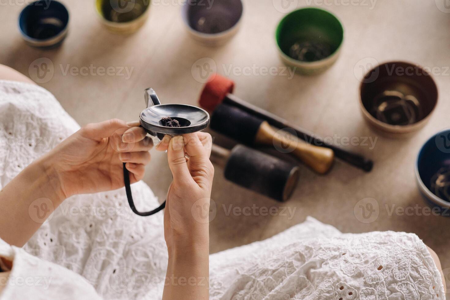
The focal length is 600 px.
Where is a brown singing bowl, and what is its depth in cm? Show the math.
Position in the image: (397, 98)
Edge pixels: (361, 109), (436, 87)
Size in pixels = √((436 − 361)² + (109 − 87)²) = 78 px
Physical size ≈ 11.5 cm
Depth = focal length × physical size ÷ size in pixels = 600 × 11.5 ÷ 78 = 88.5 cm
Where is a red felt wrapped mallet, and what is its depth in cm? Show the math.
Position in the image: (226, 96)
Edge pixels: (204, 87), (371, 166)
Size in pixels = √((371 − 204)² + (166 − 87)²) = 185 px
Physical size ≈ 27.4 cm
Depth = focal length × physical size ÷ size in pixels = 600 × 27.4 ÷ 185 = 88.9 cm
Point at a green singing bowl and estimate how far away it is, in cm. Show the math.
Position in the image: (309, 39)
Edge pixels: (283, 61), (336, 18)
Size in pixels = √((336 − 283)² + (61 − 18)²) = 68 px
Physical size ≈ 10.6 cm
Depth = focal length × physical size ÷ size in pixels = 600 × 10.6 ÷ 68 = 93.5 cm
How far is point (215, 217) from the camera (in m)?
0.86
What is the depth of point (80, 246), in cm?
67.6
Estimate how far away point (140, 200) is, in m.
0.71
